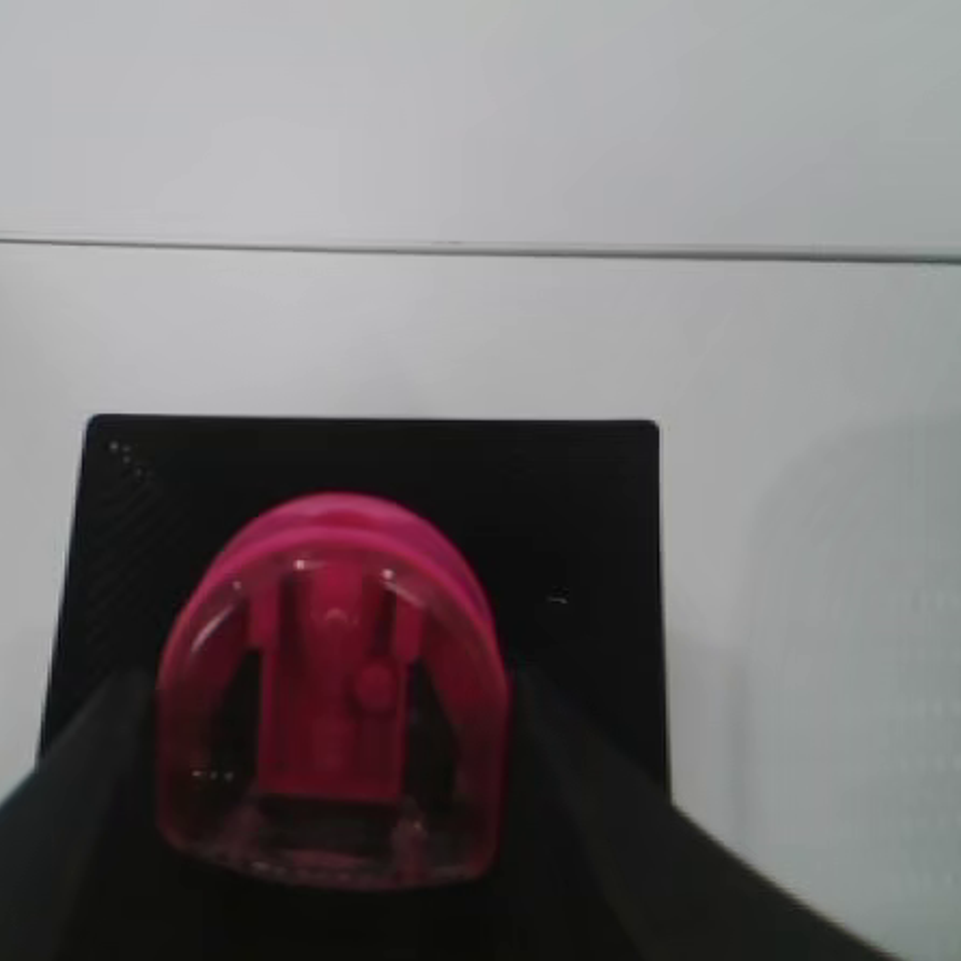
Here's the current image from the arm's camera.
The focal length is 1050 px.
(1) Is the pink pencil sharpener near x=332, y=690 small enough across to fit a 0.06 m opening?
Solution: Yes
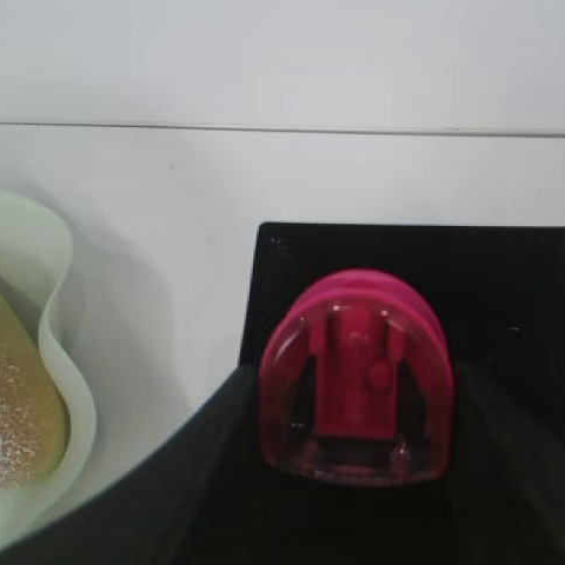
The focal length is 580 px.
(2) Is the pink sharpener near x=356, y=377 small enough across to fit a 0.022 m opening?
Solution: No
